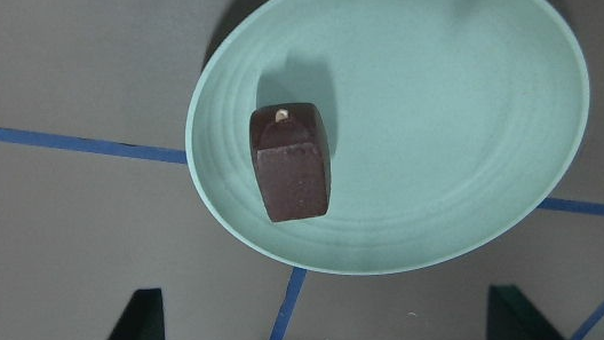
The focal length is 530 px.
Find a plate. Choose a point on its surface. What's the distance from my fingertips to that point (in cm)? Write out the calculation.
Where the fingertips would meet: pixel (322, 299), depth ≈ 16.0 cm
Plate: pixel (444, 76), depth ≈ 26.7 cm
Ahead = object depth - fingertip depth = 26.7 - 16.0 = 10.7 cm
Right of the fingertips ≈ 6.9 cm
Down from the fingertips ≈ -7.4 cm
Total distance = √(ahead² + right² + down²) = √(10.7² + 6.9² + (-7.4)²) = 14.7 cm
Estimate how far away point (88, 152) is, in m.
0.293
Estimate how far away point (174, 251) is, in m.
0.344
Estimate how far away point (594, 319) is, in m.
0.407
